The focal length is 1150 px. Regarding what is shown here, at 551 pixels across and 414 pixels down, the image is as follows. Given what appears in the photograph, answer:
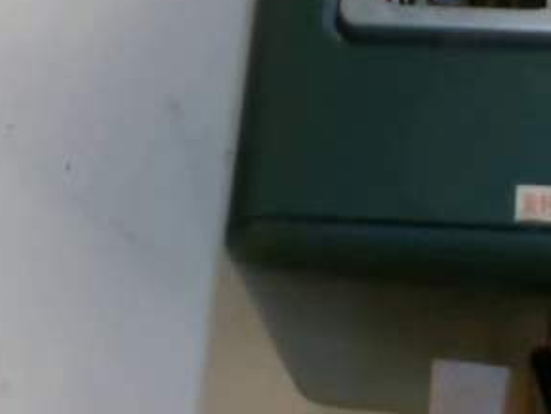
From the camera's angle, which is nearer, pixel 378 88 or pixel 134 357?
pixel 378 88

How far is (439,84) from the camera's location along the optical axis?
7.69 inches

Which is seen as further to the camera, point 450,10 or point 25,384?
point 25,384

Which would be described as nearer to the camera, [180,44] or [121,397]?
[121,397]

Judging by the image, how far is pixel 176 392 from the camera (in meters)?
0.35

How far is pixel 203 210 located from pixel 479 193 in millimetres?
185

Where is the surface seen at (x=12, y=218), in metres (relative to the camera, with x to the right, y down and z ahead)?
(-0.082, 0.004, 0.372)

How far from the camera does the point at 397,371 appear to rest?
266 millimetres

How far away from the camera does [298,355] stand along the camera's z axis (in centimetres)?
26.2

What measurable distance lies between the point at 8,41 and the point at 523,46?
0.24 m

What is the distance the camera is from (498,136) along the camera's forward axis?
0.19 meters

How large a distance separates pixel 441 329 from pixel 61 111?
19.8cm

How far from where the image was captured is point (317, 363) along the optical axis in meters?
0.27

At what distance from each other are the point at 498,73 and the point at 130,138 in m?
0.20

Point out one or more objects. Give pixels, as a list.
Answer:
- pale lever (464, 397)

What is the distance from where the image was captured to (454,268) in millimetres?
188

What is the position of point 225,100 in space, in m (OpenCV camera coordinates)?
(-0.016, -0.035, 0.376)

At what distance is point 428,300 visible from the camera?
201mm
